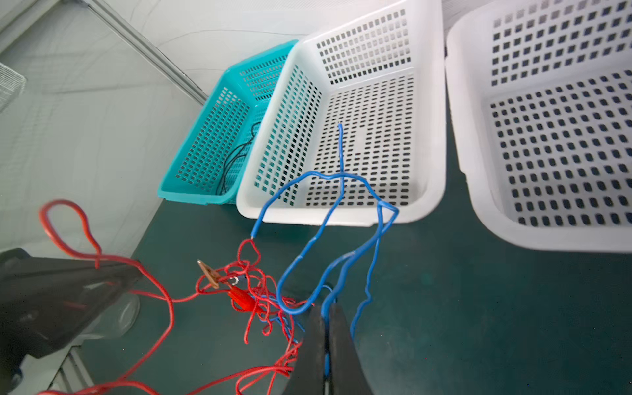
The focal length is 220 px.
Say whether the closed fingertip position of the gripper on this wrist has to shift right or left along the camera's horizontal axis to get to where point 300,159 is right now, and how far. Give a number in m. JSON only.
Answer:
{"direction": "left", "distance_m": 0.047}

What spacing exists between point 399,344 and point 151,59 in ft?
2.91

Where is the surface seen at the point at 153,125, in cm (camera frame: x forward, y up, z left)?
(67.2, 18.5, 52.7)

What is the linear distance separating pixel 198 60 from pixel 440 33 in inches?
25.72

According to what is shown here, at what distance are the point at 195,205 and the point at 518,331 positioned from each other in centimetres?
63.8

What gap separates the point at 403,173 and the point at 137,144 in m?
0.74

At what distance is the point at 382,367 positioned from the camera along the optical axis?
0.789 ft

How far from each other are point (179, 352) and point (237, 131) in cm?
46.1

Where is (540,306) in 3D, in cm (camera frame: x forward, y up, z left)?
(20.4, -10.1, -19.6)

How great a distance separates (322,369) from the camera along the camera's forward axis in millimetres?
63

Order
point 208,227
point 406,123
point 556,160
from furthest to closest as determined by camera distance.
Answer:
point 208,227 > point 406,123 > point 556,160

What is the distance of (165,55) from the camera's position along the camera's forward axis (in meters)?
0.66

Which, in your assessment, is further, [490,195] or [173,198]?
[173,198]

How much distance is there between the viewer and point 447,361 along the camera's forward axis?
0.22 metres

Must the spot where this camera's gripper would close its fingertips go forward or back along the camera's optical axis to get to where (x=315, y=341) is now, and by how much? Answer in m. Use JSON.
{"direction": "back", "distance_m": 0.023}

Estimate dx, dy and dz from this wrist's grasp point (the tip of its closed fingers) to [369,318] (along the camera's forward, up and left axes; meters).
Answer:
(0.173, -0.094, -0.052)

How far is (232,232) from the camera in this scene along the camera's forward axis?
17.86 inches

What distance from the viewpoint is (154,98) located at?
672 millimetres

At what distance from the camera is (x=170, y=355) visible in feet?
1.29

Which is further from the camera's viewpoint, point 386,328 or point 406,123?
point 406,123

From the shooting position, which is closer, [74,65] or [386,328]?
[386,328]

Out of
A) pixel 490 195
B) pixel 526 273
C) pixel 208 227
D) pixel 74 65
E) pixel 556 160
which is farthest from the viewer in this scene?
pixel 74 65

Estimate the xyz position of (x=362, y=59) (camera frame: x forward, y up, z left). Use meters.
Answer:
(0.418, 0.230, -0.066)

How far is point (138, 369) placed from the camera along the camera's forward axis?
41.5 centimetres

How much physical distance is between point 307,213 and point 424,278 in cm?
15.2

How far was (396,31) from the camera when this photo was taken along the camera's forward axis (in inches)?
14.56

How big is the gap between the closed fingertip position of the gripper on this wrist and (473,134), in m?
0.19
